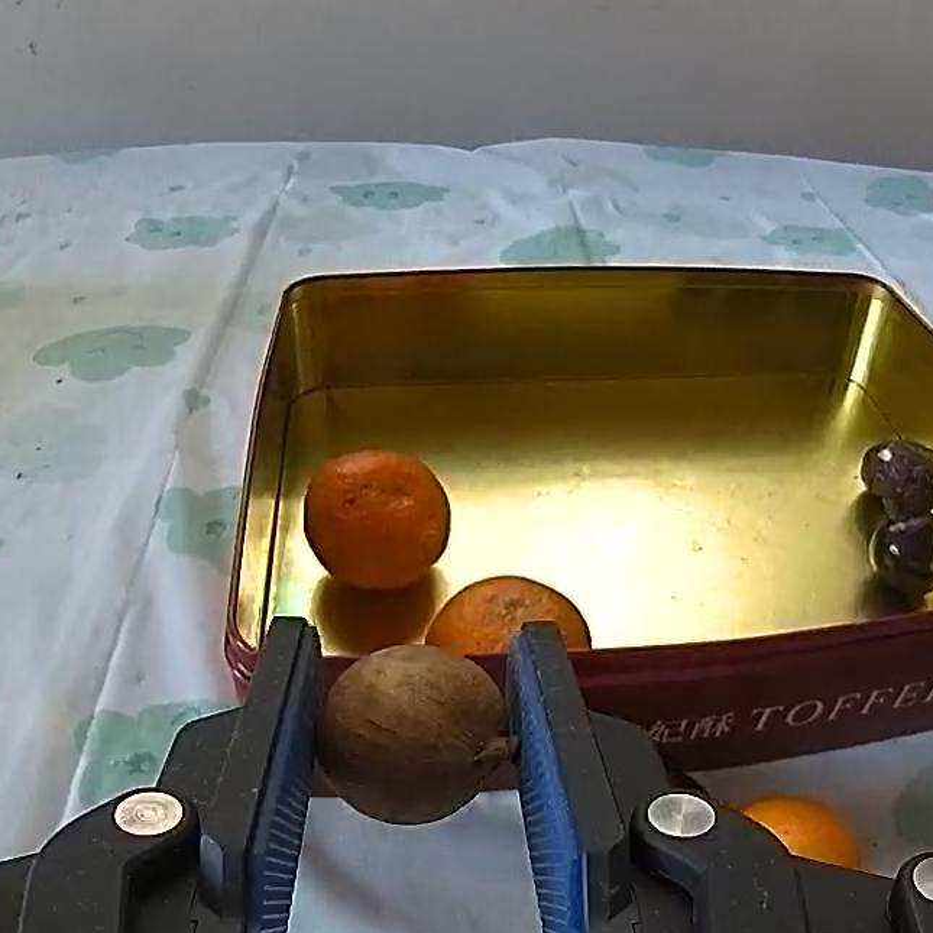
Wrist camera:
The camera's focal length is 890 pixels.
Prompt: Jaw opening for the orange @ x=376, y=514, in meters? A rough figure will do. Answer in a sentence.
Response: From the image, the width of the orange @ x=376, y=514 is estimated at 0.04 meters.

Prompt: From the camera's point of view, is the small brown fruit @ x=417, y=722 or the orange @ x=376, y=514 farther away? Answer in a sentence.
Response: Between the orange @ x=376, y=514 and the small brown fruit @ x=417, y=722, the object deeper in the scene is the orange.

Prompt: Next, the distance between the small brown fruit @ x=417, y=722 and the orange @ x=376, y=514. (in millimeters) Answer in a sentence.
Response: The vector from the small brown fruit @ x=417, y=722 to the orange @ x=376, y=514 has a length of 136 millimeters.

